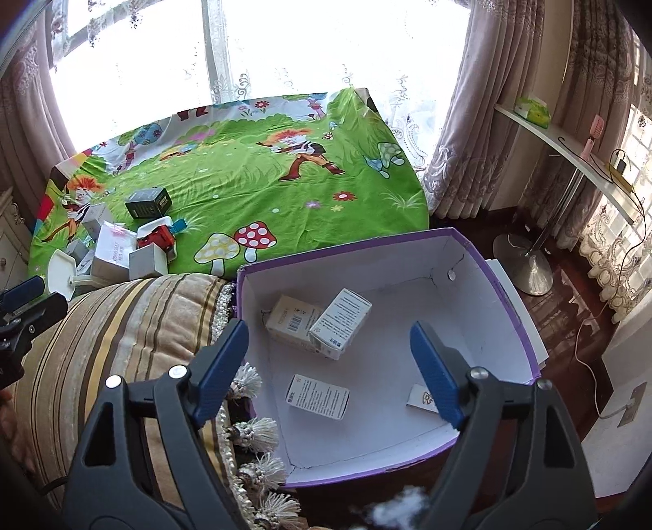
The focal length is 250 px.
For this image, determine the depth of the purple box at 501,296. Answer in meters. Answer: Approx. 0.261 m
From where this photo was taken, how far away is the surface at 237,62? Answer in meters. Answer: Approx. 0.596 m
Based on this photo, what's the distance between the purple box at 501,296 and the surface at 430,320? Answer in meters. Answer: Approx. 0.125 m
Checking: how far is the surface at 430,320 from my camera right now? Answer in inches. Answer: Approx. 14.1 in
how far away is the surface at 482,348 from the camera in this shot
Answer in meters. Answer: Approx. 0.293 m
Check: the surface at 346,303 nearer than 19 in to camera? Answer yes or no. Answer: Yes
